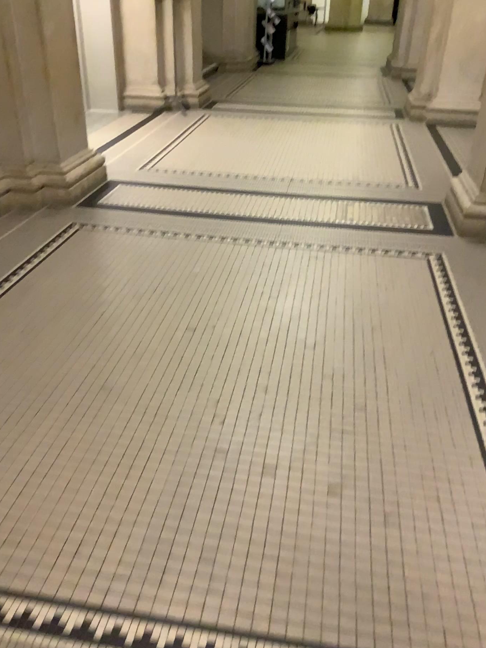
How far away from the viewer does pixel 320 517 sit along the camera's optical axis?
175 centimetres

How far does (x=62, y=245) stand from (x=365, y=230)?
79.5 inches

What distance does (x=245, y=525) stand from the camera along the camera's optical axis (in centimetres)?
171

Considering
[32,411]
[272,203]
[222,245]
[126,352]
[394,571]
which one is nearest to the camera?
[394,571]

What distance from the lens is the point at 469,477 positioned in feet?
6.31

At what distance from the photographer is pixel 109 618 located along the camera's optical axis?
4.73 feet

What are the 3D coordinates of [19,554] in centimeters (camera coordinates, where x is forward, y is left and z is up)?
(162, 64, -66)

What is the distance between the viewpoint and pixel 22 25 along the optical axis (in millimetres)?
3656

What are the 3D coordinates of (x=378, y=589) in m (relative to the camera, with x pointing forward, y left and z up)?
(1.55, -0.37, -0.72)

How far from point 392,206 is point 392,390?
7.82 feet

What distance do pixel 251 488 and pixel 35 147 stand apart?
319cm

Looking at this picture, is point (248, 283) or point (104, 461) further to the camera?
point (248, 283)

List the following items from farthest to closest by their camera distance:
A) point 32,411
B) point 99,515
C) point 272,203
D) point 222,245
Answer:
point 272,203, point 222,245, point 32,411, point 99,515

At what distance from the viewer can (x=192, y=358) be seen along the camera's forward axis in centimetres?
249

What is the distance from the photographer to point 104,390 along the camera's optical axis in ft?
7.44

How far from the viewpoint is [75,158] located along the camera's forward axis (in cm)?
428

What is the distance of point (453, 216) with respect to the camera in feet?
13.1

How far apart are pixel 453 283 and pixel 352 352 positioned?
1011 millimetres

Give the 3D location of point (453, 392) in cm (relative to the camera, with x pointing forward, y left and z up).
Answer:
(234, -87, -28)

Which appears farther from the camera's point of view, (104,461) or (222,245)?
(222,245)

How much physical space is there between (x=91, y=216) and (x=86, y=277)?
1.01 metres

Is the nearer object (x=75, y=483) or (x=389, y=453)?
(x=75, y=483)

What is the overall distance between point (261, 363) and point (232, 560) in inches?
39.2
